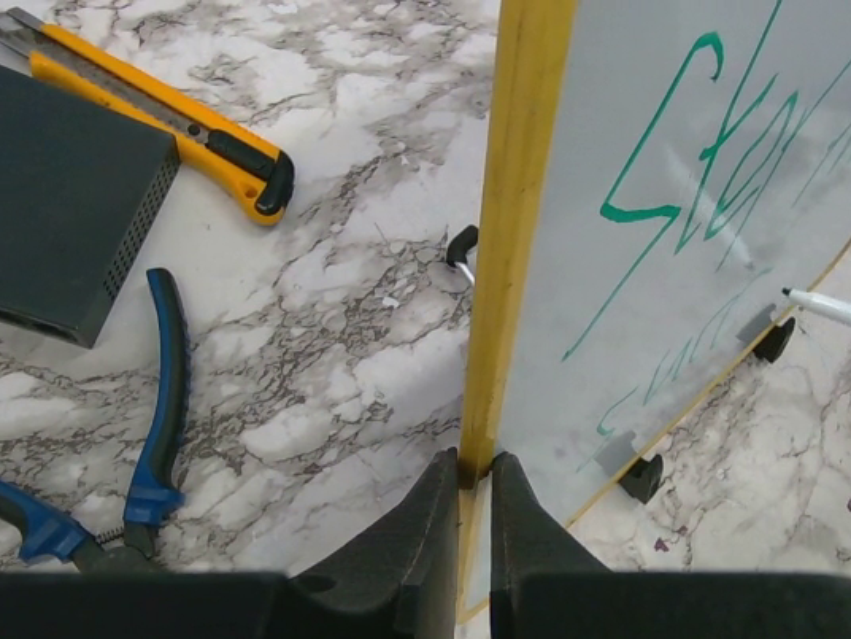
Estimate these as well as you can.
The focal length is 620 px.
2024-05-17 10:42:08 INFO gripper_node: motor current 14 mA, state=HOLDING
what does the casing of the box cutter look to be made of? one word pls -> Plastic
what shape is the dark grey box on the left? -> flat and rectangular
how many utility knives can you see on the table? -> There is one utility knife.
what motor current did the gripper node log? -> 14 mA
Robot, how far forward along the approach axis is the dark box located at 64,197 from your fingertips in millimetres? -> about 143 millimeters
